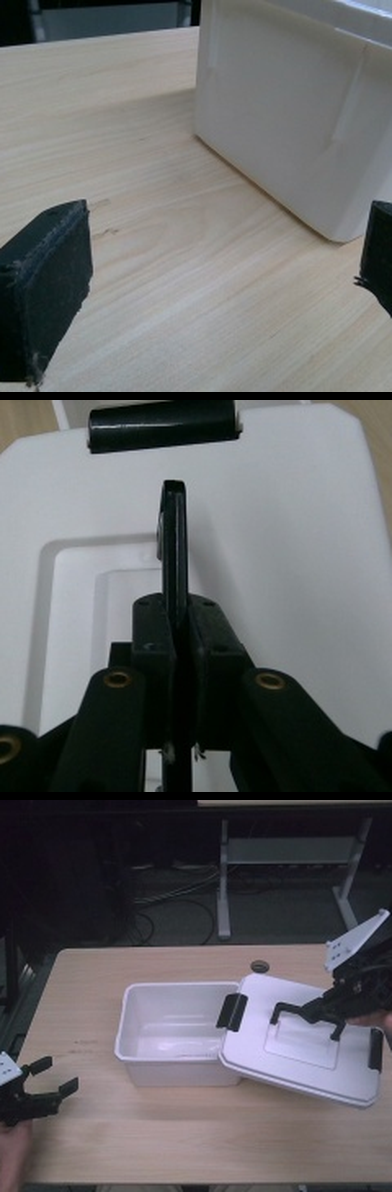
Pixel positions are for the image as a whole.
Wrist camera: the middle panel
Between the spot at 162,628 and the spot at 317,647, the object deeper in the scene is the spot at 317,647.
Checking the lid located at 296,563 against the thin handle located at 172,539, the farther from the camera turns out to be the lid.
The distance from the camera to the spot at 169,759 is 78 mm.
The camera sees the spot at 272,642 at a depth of 116 mm.
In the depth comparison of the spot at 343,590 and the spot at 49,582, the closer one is the spot at 343,590.
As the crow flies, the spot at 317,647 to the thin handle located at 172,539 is 54 mm.
